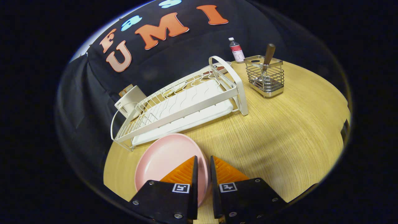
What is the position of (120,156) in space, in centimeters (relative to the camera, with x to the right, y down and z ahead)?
(-34.2, 19.4, 28.8)

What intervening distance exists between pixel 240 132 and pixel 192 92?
11.20 inches

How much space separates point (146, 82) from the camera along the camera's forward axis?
71.8cm

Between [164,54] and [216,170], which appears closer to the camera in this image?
[216,170]

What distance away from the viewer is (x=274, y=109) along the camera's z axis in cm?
18.4

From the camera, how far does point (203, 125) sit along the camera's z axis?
0.245 m

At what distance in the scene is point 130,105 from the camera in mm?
456

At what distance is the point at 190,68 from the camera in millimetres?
668

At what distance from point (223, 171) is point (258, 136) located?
0.330ft

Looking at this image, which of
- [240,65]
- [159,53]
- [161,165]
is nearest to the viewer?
[161,165]

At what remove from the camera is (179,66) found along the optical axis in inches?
25.37

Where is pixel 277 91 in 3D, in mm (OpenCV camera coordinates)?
(186, -69, 195)

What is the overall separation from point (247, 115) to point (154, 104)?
0.487 meters

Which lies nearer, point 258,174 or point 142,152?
point 258,174

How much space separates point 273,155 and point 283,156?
20 millimetres

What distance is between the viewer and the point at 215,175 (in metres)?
0.090

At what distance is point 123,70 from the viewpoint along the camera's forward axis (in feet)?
1.942

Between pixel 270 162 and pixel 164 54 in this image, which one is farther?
pixel 164 54

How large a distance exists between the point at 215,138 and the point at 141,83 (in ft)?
2.759

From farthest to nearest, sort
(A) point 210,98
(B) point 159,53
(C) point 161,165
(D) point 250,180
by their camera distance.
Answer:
(B) point 159,53, (C) point 161,165, (A) point 210,98, (D) point 250,180

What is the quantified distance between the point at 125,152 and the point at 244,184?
417 mm

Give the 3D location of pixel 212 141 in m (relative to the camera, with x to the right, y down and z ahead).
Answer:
(0.022, 0.057, 0.193)

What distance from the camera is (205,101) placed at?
17.3 cm
